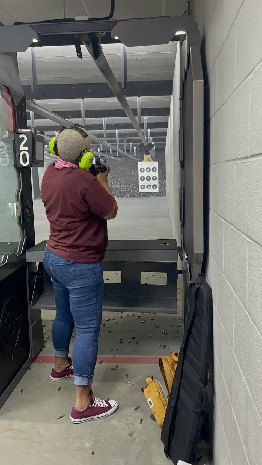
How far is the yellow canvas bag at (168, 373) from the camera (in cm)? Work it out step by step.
Opposite edges: (177, 352), (168, 395)
Real span ≈ 23.2 cm
Span in the image = √((177 - 168)² + (395 - 352)²) = 44 px
Focal length ≈ 350 px
Distance = focal length · real span / span in the image = 350 · 23.2 / 44 = 184.5 cm
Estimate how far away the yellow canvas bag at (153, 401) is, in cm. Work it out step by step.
Opposite edges: (149, 376), (161, 428)
Real span ≈ 26.8 cm
Span in the image = √((161 - 149)² + (428 - 376)²) = 53 px
Distance = focal length · real span / span in the image = 350 · 26.8 / 53 = 177.0 cm
